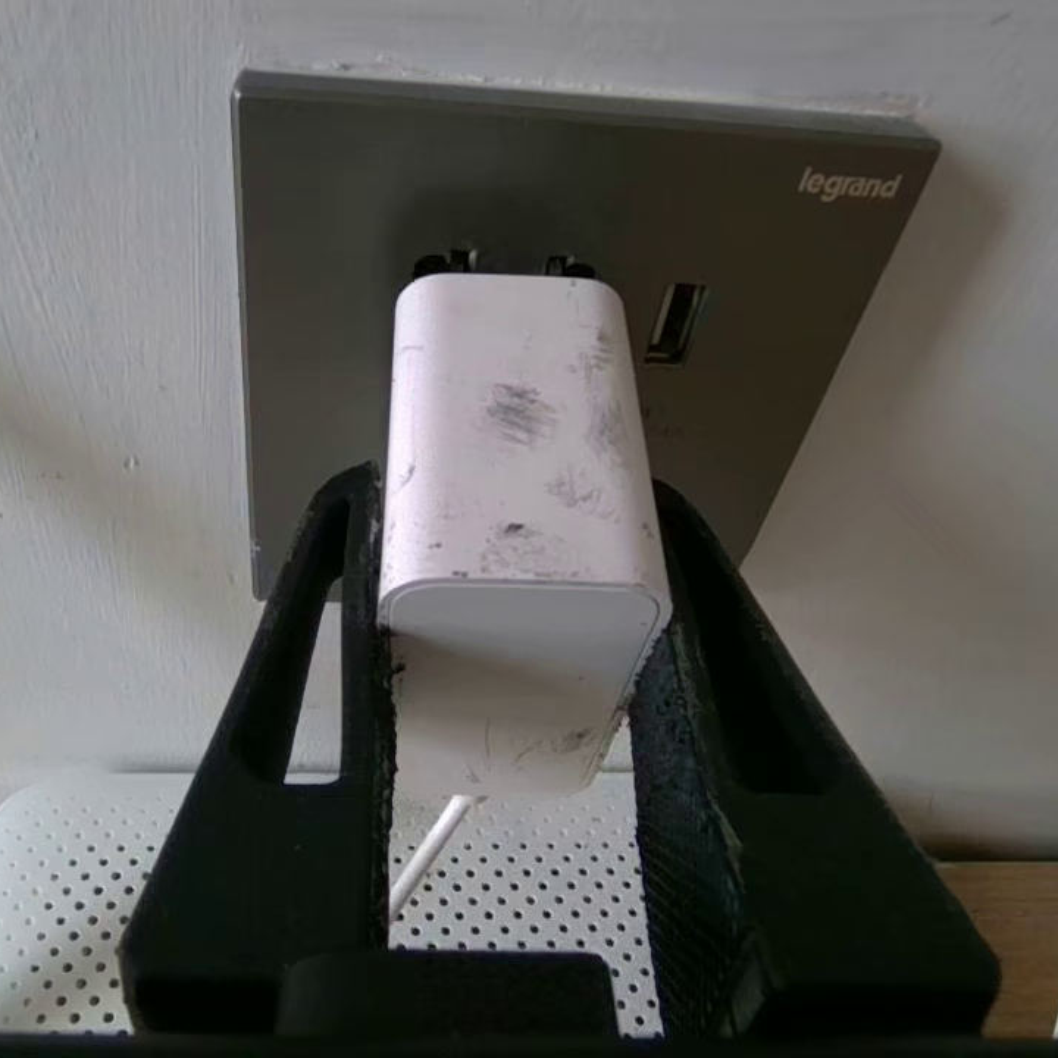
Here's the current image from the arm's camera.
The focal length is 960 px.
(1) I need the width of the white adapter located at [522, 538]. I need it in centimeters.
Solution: 2.9 centimeters.
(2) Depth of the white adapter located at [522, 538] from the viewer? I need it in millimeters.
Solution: 98 millimeters.
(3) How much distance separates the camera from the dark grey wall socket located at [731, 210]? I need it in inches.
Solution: 4.8 inches.
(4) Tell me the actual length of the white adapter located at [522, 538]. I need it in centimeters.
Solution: 6.5 centimeters.
